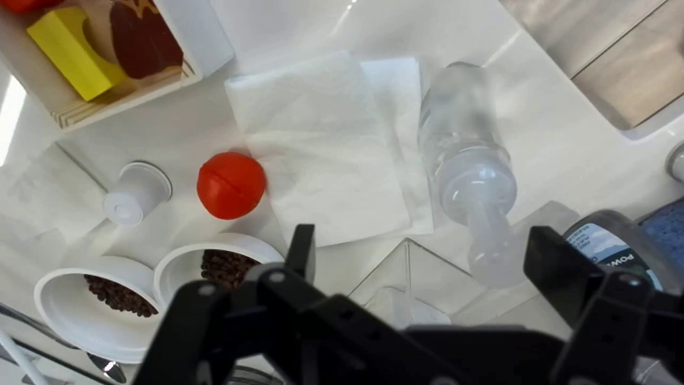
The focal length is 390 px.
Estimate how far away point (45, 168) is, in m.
0.39
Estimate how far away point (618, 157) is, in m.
0.33
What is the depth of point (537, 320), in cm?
42.6
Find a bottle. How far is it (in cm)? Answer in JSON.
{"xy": [466, 158], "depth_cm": 22.7}
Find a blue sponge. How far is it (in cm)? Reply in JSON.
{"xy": [663, 225], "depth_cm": 33.8}
